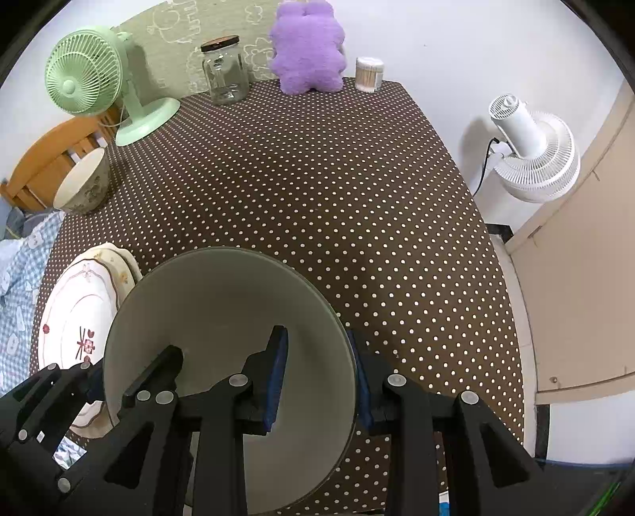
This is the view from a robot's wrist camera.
Which one's further back, pixel 265,99 or pixel 405,141? Tell me briefly.
Checking pixel 265,99 against pixel 405,141, the farther from the camera turns out to be pixel 265,99.
I want to know how far pixel 405,141 is from pixel 265,99. Answer in inches. Tell me briefly.
The actual distance between pixel 405,141 and pixel 265,99 is close to 10.7 inches.
So how far away from us is pixel 111,274 in this picture (inches)? Tell me briefly.
From where the picture was taken, pixel 111,274 is about 6.7 inches away.
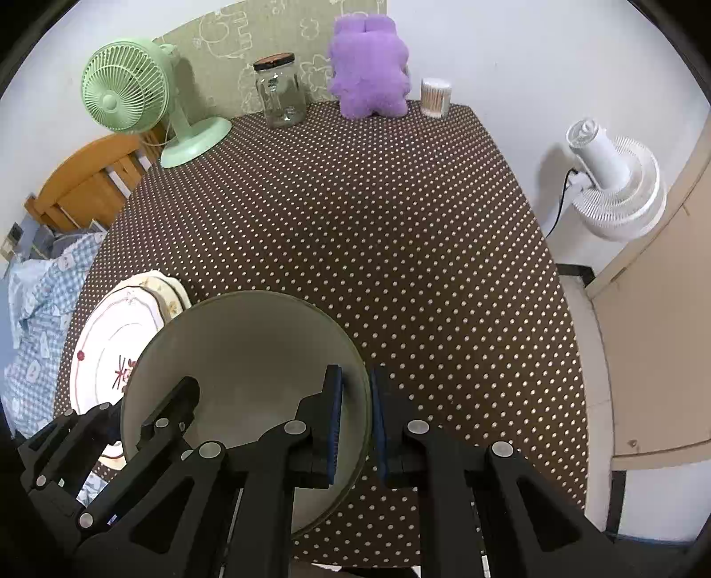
Which one's further back, pixel 170,286 or pixel 227,426? Tell me briefly.
Checking pixel 170,286 against pixel 227,426, the farther from the camera turns out to be pixel 170,286.
I want to know how far pixel 170,286 is from pixel 303,237. Answer in inches. Tell me briefly.
The actual distance between pixel 170,286 and pixel 303,237 is close to 5.9 inches.
So how far away from us is pixel 454,345 in this picture (inches)? Tell me briefly.
From where the picture was taken, pixel 454,345 is about 8.8 inches away.
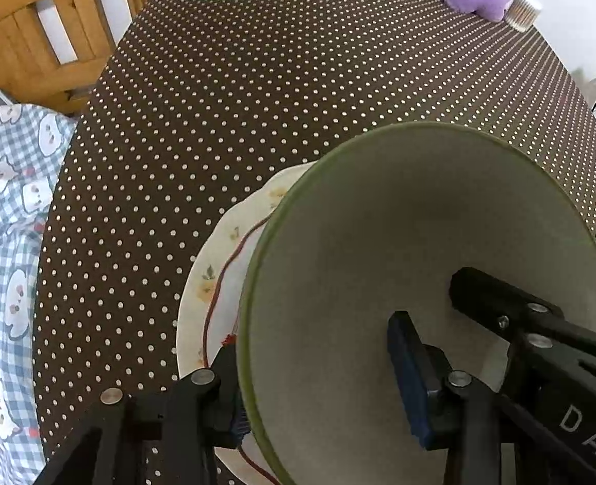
Which one's further back, pixel 79,351 or pixel 115,163? Tell me briefly.
Checking pixel 79,351 against pixel 115,163, the farther from the camera turns out to be pixel 115,163.
I want to know how far pixel 387,26 is from pixel 204,35. Answer in inches. Tell me briefly.
The actual distance between pixel 387,26 and pixel 204,35 is close to 8.5 inches.
So how far away from us is pixel 564,289 in this picture (inches)? Tell me briefly.
From where the picture was taken, pixel 564,289 is about 3.5 inches away.
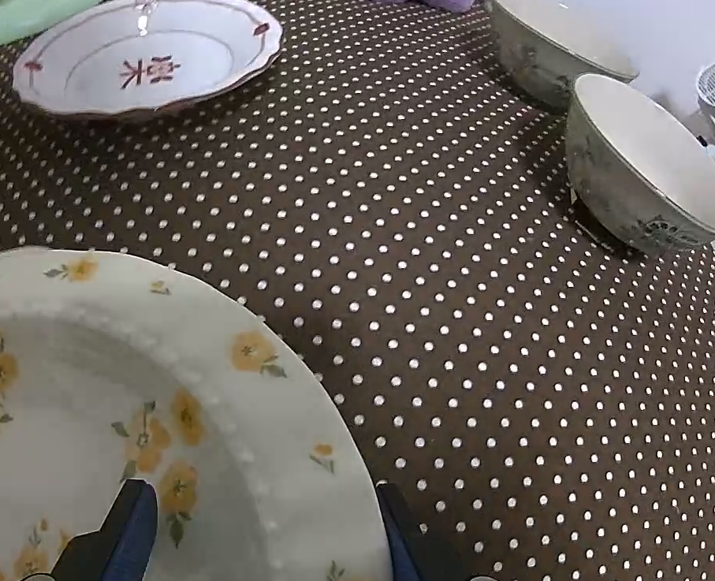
Which one's further back, pixel 247,470 or pixel 338,393? Tell me briefly.
Checking pixel 247,470 against pixel 338,393, the farther from the camera turns out to be pixel 338,393.
I want to know how far pixel 247,470 is from pixel 597,447. Answer in inches. Tell me briefly.
The actual distance between pixel 247,470 and pixel 597,447 is close to 6.9 inches.
So how far away from us is pixel 274,555 in this picture (inches)? Tell me briefly.
From where the picture was taken, pixel 274,555 is about 3.5 inches away.
